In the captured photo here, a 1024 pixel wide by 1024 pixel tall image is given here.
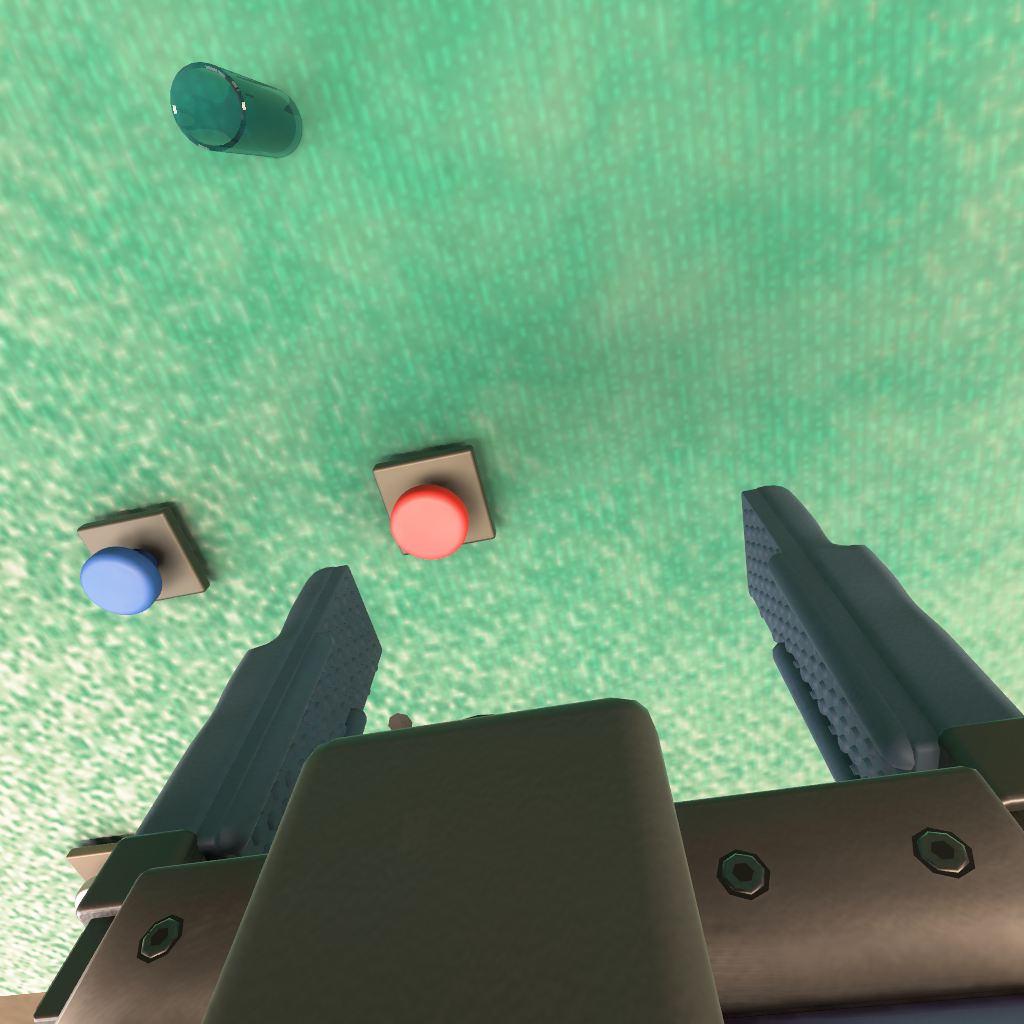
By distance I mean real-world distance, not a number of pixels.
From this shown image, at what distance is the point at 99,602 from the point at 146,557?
32mm

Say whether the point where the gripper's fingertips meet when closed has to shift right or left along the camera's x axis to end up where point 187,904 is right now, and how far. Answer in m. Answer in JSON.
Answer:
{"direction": "left", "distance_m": 0.045}

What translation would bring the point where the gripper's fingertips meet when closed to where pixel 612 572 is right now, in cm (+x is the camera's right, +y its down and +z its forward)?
(4.5, 1.7, 18.4)

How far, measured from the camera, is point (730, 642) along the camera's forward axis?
1.181ft

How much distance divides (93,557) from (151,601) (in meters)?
0.033

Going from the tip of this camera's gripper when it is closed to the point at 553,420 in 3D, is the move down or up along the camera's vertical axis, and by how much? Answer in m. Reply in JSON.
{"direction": "up", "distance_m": 0.060}

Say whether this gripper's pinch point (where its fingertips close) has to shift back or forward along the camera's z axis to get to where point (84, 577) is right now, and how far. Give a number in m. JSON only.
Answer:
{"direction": "forward", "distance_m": 0.150}

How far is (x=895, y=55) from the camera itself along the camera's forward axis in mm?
234

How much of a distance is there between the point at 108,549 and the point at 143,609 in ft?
0.111

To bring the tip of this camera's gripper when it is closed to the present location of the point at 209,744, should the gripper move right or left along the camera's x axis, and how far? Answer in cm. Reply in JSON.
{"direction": "left", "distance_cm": 6.0}

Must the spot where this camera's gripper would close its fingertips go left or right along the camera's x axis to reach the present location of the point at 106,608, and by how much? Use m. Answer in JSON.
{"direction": "left", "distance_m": 0.211}

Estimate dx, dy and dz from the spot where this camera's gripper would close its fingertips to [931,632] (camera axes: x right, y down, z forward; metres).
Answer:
(0.053, 0.002, -0.064)

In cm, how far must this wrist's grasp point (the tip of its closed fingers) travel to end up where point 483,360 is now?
16.0

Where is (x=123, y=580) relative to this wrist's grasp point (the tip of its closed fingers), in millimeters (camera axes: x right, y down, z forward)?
(-197, 17, 150)

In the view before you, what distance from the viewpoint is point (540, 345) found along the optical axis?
286 mm

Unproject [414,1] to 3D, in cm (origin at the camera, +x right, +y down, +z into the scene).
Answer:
(-3.6, -18.6, 23.1)

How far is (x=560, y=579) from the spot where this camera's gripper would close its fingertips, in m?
0.189

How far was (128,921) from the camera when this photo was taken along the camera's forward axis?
0.231ft

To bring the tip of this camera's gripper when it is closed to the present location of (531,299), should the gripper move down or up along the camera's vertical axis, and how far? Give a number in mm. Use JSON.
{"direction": "up", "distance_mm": 109}

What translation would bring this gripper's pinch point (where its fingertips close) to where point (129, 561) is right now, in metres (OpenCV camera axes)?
(-0.193, 0.008, 0.147)
